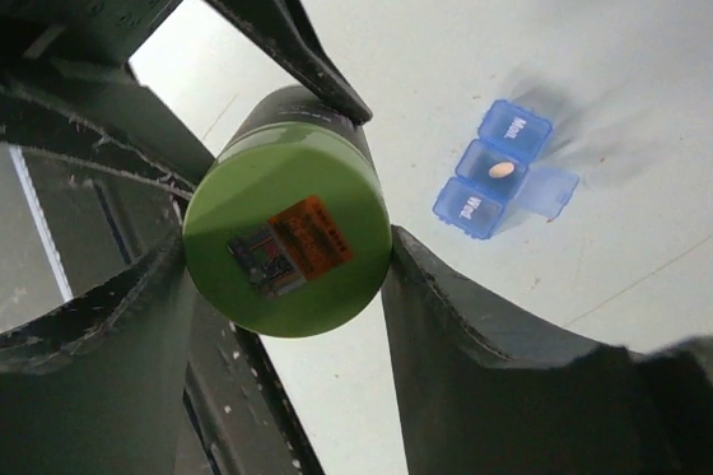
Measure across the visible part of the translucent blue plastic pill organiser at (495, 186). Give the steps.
Actual size: about 8.3 cm
Opposite edges: (480, 238), (548, 121)
Size in the image = sqrt((548 - 480)^2 + (238 - 121)^2) = 135 px
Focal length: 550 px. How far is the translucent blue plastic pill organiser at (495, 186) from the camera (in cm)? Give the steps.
Depth = focal length * actual size / size in the image = 550 * 8.3 / 135 = 33.8 cm
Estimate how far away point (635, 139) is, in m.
0.336
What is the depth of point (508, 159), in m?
0.348
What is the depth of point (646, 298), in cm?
32.1
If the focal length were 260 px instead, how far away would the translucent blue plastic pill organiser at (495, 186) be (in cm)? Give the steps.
Depth = focal length * actual size / size in the image = 260 * 8.3 / 135 = 16.0 cm
